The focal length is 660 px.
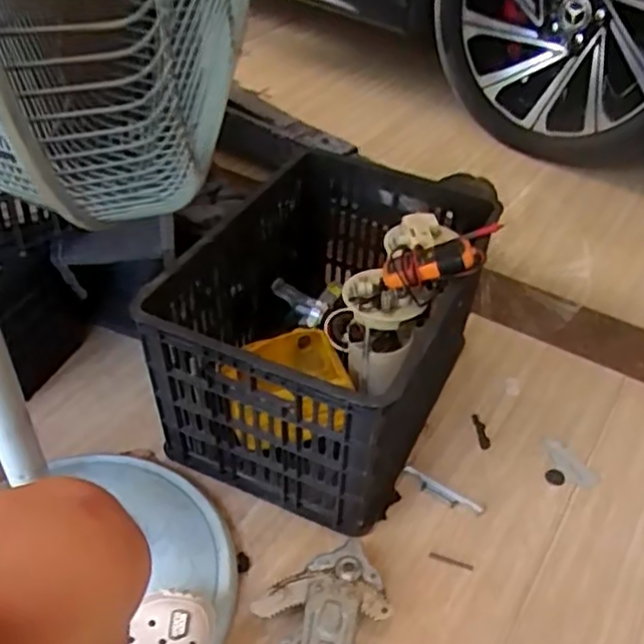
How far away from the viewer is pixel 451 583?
0.80 metres

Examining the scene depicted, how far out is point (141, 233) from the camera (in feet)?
2.85

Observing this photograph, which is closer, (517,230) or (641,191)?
(517,230)

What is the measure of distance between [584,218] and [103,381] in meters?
1.04

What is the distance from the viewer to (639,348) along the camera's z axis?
3.743 ft

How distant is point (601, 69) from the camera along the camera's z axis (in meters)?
1.48

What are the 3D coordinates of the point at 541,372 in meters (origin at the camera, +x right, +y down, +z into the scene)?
(0.365, 0.086, 1.097)

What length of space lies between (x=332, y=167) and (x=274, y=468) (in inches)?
18.64

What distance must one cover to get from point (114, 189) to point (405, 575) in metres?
0.64

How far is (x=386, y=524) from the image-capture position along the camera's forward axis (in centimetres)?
86.0

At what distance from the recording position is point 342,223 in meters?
1.12

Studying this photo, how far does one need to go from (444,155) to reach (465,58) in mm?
250

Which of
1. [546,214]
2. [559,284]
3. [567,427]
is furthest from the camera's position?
[546,214]

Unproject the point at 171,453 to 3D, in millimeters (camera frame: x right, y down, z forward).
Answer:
(-211, 187, 921)

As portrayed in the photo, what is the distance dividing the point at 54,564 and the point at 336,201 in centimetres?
86.2

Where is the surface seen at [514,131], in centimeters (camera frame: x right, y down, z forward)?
(45.9, -44.6, 163.7)

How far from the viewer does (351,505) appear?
0.81m

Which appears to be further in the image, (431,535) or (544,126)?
(544,126)

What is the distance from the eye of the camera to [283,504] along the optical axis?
86.7cm

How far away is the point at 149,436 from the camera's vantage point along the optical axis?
93.6cm

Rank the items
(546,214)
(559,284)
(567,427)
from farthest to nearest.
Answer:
1. (546,214)
2. (559,284)
3. (567,427)

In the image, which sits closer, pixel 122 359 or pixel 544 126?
pixel 122 359

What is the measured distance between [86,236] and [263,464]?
37.2cm
